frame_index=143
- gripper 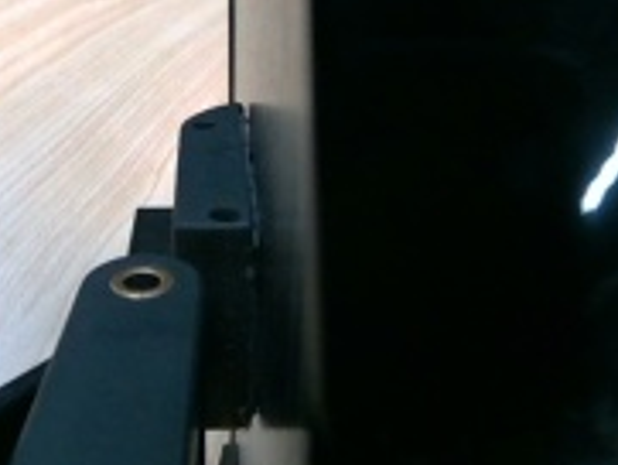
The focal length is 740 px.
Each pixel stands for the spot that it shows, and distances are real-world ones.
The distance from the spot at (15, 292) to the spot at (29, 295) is 5 mm.
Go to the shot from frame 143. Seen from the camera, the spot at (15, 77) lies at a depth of 306 mm.
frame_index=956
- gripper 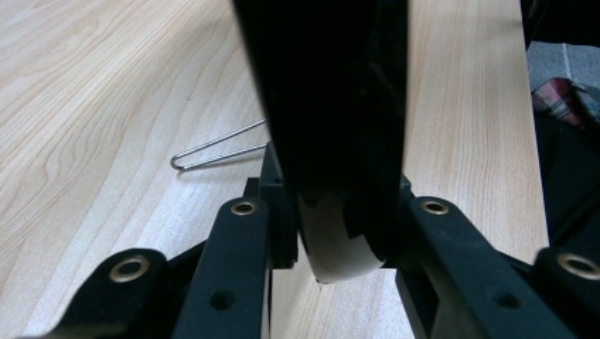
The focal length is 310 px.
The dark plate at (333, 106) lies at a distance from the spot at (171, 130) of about 171 mm.
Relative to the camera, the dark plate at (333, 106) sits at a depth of 50 mm.
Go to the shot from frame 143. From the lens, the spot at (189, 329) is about 76 mm away.
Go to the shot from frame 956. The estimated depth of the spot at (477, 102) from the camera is 224 mm.
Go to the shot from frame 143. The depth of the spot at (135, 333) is 75 mm.
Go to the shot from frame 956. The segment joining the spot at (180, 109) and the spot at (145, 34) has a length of 95 mm.
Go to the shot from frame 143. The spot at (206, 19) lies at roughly 395 mm from the camera.
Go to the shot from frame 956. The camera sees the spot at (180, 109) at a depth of 207 mm.
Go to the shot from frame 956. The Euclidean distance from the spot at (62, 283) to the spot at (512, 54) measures 349 mm.
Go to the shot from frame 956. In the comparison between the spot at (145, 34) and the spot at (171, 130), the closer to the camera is the spot at (171, 130).
